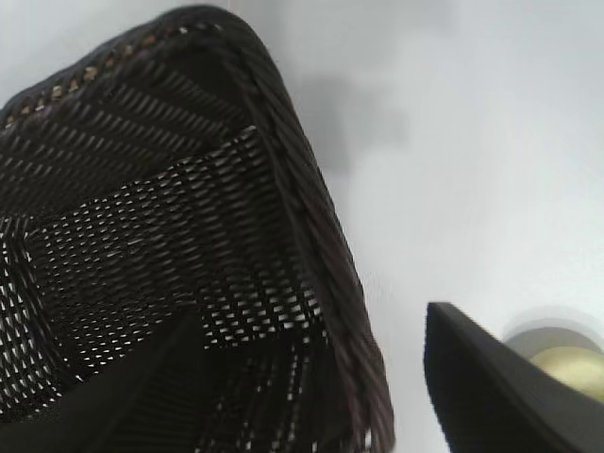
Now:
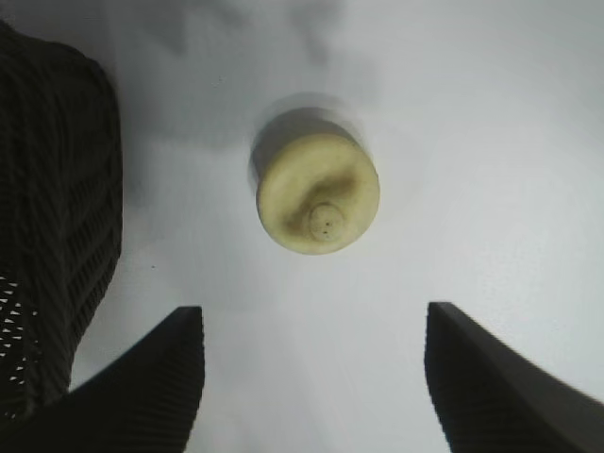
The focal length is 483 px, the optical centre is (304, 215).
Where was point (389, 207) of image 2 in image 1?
out of view
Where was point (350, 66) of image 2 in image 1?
out of view
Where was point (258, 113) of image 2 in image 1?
[510, 321]
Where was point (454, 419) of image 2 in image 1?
on the gripper
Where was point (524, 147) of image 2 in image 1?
out of view
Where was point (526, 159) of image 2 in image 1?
out of view
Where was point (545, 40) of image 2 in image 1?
out of view
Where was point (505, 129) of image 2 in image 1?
out of view
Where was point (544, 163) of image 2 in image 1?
out of view
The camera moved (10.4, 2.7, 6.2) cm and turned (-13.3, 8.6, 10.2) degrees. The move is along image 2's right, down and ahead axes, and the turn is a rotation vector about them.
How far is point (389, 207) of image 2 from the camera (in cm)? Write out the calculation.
In image 1: out of view, so can't triangulate
Depth ≈ 25.2 cm
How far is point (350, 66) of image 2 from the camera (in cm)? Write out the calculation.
In image 1: out of view, so can't triangulate
Depth ≈ 23.5 cm
